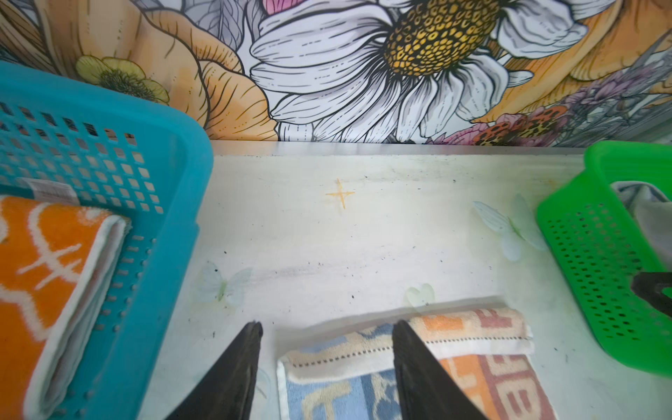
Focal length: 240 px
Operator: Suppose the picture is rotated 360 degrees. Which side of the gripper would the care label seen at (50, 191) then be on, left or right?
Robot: left
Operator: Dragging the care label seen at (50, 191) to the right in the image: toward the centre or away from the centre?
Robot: toward the centre
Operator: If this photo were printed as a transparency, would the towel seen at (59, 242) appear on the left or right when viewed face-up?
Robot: left
